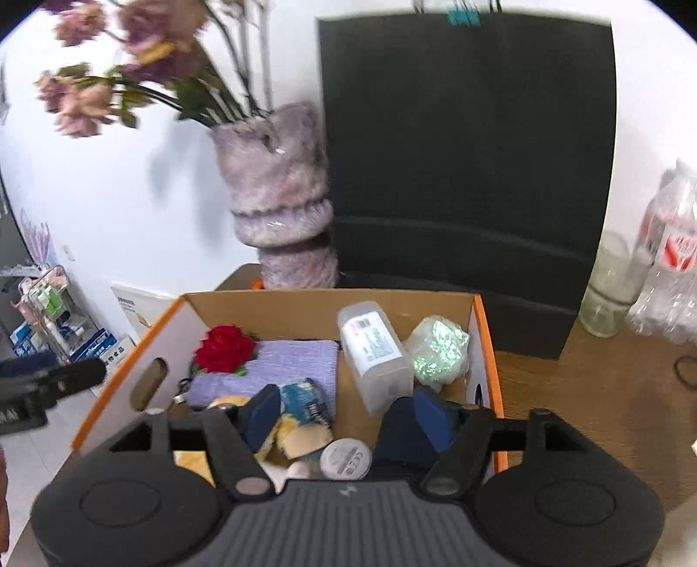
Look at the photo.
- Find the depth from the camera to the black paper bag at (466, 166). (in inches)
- 9.2 in.
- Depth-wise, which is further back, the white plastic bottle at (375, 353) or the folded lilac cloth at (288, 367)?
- The folded lilac cloth.
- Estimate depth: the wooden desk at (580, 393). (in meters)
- 0.254 m.
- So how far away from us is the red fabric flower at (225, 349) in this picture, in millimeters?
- 293 mm.
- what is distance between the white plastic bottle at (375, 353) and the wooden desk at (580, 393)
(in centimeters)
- 21.4 cm.
